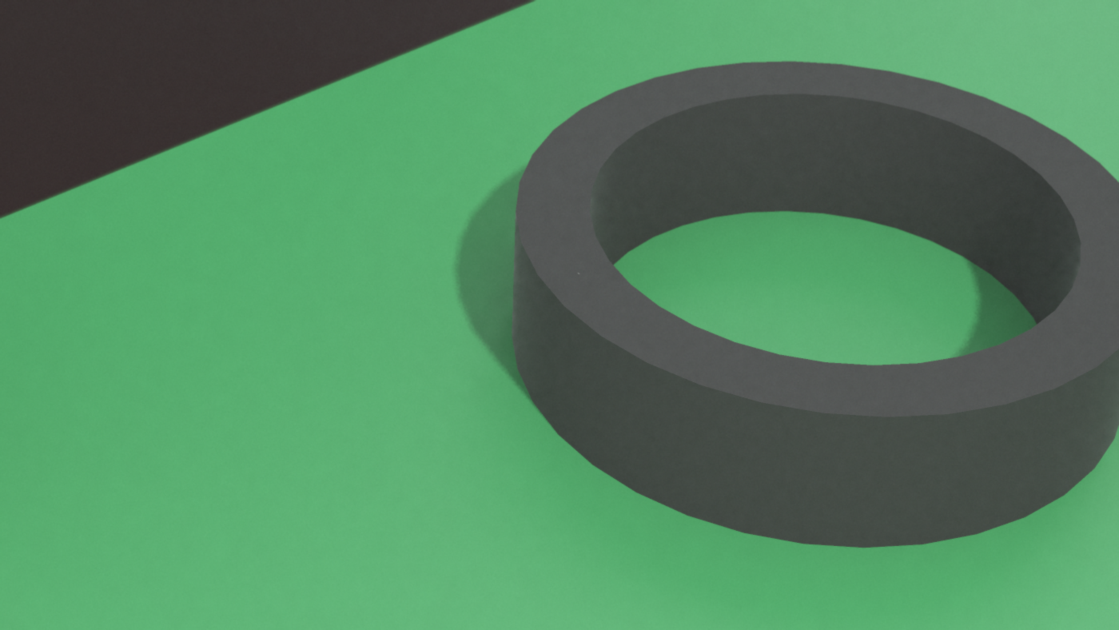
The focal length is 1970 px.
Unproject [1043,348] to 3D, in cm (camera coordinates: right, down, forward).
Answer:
(6.9, 0.5, 28.0)

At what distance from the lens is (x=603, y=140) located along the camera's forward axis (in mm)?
322

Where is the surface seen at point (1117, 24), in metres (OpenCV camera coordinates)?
(0.117, -0.061, 0.415)

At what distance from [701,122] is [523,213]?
1.82 inches

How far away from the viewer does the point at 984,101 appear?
0.337 m

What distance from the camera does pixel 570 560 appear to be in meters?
0.276

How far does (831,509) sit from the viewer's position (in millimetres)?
277

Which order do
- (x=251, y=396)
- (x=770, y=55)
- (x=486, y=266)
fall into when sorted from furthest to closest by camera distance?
(x=770, y=55) > (x=486, y=266) > (x=251, y=396)

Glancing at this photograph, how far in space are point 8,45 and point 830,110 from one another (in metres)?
0.444

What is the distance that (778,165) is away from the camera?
34.5 centimetres

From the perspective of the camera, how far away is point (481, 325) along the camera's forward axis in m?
0.320

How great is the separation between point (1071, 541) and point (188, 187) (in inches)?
6.47

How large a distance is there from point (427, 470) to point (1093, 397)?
0.097 metres

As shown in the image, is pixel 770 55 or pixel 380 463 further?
pixel 770 55

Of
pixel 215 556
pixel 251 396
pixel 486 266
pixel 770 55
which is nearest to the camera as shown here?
pixel 215 556

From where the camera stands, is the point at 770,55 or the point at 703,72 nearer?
the point at 703,72

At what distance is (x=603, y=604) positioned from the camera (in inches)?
10.60

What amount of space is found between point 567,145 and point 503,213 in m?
0.031

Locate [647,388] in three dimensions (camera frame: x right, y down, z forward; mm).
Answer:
(12, 10, 276)

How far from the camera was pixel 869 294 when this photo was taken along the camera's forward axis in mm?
331

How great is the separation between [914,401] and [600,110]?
8.7 cm

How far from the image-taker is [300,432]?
29.6 cm

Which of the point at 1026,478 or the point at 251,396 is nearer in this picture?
the point at 1026,478
